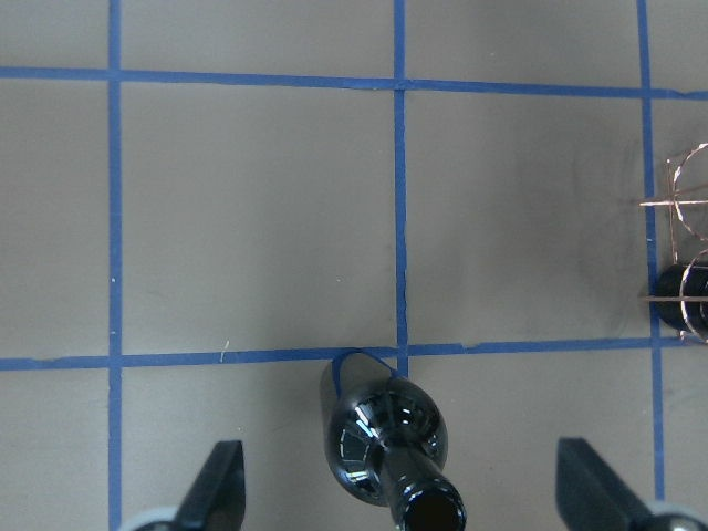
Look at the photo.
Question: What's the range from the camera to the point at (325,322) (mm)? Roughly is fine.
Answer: Approximately 446 mm

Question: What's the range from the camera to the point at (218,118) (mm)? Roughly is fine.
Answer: Approximately 441 mm

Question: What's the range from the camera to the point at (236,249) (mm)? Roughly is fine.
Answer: Approximately 439 mm

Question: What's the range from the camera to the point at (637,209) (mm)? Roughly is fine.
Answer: Approximately 487 mm

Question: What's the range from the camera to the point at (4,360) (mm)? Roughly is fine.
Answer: Approximately 412 mm

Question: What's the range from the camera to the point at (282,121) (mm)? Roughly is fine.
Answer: Approximately 448 mm

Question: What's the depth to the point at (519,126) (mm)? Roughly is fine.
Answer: Approximately 476 mm

